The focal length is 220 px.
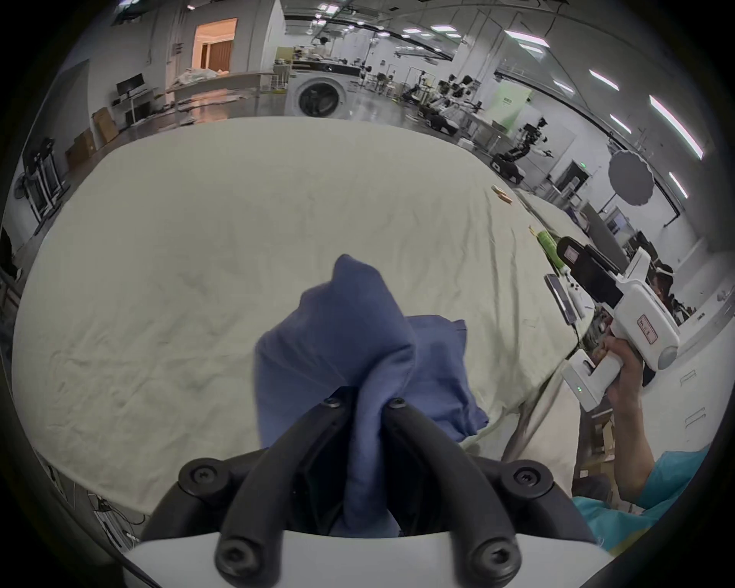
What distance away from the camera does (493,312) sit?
0.36 metres

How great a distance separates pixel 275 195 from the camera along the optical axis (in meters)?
0.36

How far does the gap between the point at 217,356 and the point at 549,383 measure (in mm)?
609

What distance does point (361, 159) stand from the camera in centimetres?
53.2

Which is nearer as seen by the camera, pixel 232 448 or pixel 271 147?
pixel 232 448

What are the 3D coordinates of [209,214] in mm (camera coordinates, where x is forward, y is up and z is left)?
(298, 139, 277)

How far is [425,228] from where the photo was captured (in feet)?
1.40

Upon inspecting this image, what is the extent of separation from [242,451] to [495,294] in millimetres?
474

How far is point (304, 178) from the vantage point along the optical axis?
0.41m

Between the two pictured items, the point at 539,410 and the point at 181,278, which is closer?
the point at 181,278

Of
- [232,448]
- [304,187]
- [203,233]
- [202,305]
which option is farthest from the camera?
[304,187]

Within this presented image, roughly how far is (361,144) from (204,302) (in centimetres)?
65.3

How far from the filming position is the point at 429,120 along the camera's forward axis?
11.648 feet

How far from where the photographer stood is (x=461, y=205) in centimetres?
53.9

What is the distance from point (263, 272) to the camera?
0.28 m

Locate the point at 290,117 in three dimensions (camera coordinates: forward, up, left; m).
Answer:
(0.655, 0.722, 0.317)

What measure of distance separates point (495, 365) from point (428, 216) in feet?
1.10

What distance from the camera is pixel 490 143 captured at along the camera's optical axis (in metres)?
4.02

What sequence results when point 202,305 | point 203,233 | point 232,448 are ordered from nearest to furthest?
point 232,448 → point 202,305 → point 203,233

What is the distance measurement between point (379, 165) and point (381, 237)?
30.6cm

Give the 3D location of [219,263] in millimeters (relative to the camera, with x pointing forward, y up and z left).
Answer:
(261, 45, 212)

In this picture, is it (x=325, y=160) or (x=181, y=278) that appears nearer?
(x=181, y=278)

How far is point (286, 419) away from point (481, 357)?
0.28m
